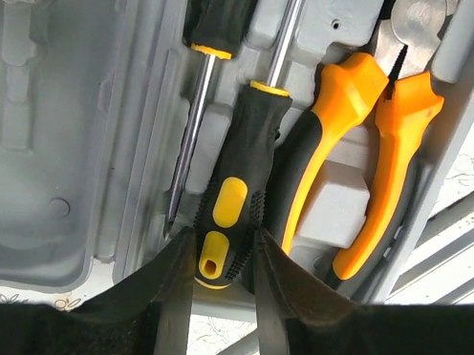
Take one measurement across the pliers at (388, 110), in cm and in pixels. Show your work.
Real span ≈ 4.3 cm
Edges: (321, 79), (426, 127)
Span in the image = √((426 − 321)² + (127 − 79)²) = 115 px
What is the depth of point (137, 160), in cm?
13.2
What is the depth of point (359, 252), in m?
0.154
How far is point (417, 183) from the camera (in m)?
0.149
